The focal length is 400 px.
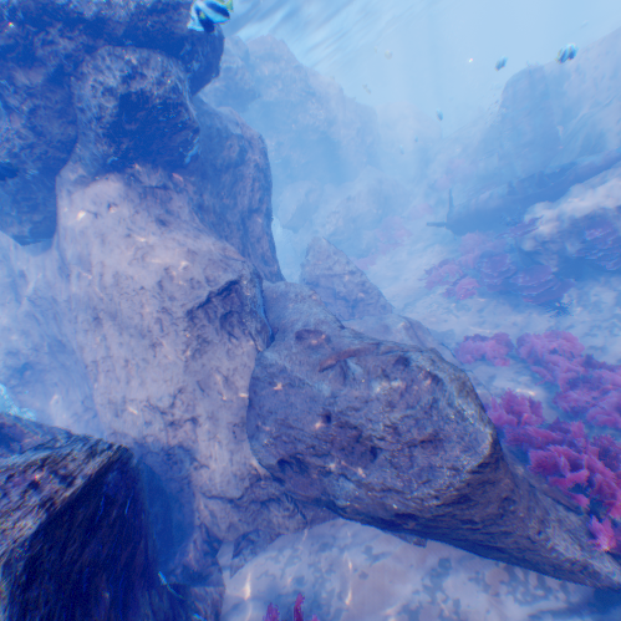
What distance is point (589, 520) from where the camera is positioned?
5.45m

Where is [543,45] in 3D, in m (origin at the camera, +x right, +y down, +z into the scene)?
(39.02, -44.69, 67.43)

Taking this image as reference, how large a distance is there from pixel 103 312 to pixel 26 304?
19.4ft

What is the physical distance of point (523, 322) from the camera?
12462 millimetres

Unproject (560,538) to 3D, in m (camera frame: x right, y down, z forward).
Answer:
(3.20, 2.91, 5.33)

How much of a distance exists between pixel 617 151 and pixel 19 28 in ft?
50.6

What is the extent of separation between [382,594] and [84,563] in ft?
13.0

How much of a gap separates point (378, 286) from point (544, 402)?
35.1ft

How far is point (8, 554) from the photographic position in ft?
10.0

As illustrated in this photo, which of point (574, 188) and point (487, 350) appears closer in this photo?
point (487, 350)

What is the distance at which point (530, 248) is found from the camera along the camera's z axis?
41.9 feet

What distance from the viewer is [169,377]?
7.36 metres

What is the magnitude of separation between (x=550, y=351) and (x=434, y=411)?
6174 millimetres

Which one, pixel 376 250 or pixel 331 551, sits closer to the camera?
pixel 331 551

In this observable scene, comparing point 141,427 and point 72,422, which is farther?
point 72,422

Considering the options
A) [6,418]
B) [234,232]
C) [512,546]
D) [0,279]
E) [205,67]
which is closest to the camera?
[512,546]

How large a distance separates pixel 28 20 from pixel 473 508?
33.2 ft

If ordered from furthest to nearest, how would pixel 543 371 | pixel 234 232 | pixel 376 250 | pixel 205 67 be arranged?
pixel 376 250 → pixel 234 232 → pixel 543 371 → pixel 205 67

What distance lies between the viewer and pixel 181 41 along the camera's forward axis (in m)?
7.62

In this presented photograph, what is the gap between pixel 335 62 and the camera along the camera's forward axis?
40.2m

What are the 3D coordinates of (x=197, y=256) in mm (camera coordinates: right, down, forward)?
(-2308, -1094, 7955)

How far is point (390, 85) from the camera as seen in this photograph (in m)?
56.7

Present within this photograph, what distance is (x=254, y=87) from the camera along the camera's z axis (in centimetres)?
1658
